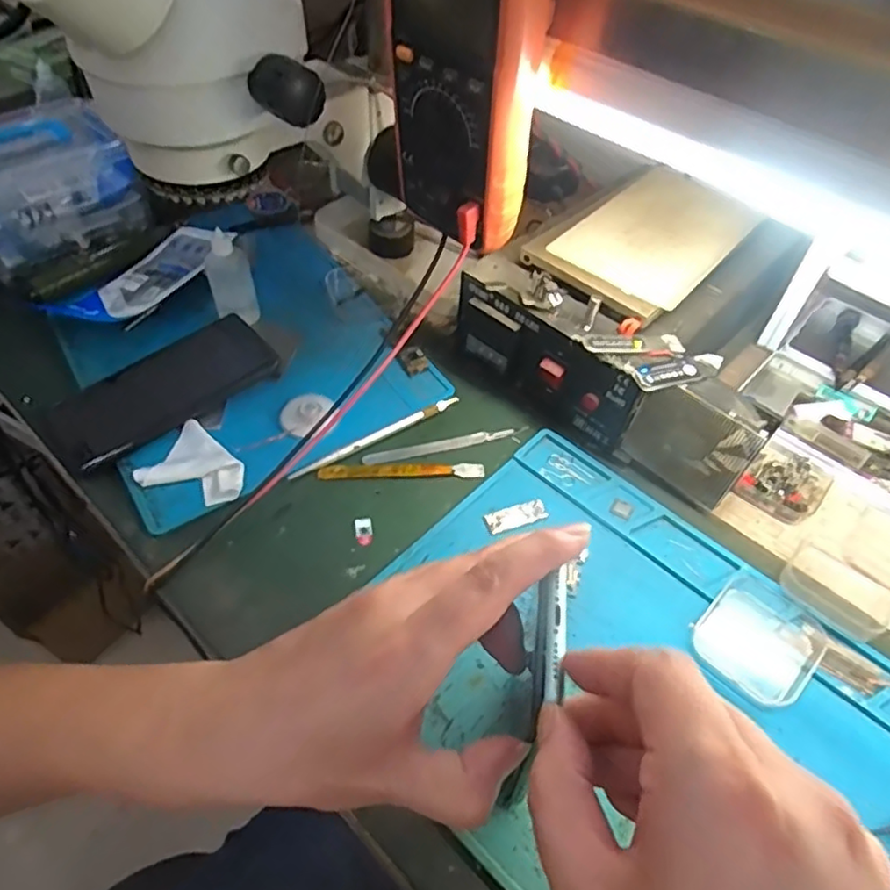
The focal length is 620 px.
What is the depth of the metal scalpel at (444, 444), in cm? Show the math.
Opposite edges: (361, 462), (528, 428)
Physical size across the line of sight ~ 13.1 cm
Size in the image = sqrt((528 - 361)**2 + (462 - 428)**2) = 170 px
Distance = focal length * physical size / size in the image = 620 * 13.1 / 170 = 47.8 cm
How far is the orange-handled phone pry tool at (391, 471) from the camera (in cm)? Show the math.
Opposite edges: (317, 472), (484, 470)
Physical size across the line of sight ~ 12.3 cm
Size in the image = sqrt((484 - 317)**2 + (472 - 470)**2) = 167 px
Distance = focal length * physical size / size in the image = 620 * 12.3 / 167 = 45.7 cm
